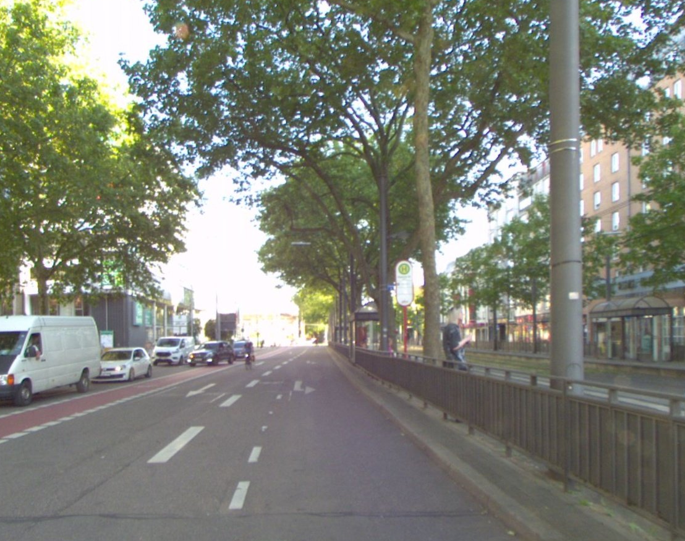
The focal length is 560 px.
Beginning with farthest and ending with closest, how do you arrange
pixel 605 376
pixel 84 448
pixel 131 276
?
pixel 131 276 → pixel 605 376 → pixel 84 448

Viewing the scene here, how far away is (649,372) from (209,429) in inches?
786

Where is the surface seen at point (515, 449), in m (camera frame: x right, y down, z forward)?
(1.81, 1.93, 6.04)

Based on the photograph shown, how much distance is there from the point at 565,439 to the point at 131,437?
7.39 metres

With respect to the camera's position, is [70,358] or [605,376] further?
[605,376]

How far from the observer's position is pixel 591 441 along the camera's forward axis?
14.7ft

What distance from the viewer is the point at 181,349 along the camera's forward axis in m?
37.1

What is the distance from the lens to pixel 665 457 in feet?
11.9

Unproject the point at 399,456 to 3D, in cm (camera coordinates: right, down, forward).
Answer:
(74, 259, 770)

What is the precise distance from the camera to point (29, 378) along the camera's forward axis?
13.9 meters

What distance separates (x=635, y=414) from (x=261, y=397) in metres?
13.1

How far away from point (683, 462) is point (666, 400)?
13.5 meters

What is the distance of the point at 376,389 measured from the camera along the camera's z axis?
1591 cm

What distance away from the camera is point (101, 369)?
19.0 m

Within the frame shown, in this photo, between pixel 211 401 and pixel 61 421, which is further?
pixel 211 401

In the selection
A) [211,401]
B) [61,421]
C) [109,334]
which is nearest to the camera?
[61,421]

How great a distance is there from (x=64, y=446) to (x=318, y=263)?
35649mm

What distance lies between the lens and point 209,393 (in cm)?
1720

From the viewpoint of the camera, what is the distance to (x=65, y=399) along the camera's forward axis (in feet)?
53.9

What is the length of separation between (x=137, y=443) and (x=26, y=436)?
8.46ft

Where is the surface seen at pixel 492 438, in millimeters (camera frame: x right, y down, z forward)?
(1751, 2026, 6787)

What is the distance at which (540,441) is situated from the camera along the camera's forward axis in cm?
541

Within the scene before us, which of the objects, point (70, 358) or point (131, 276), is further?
point (131, 276)
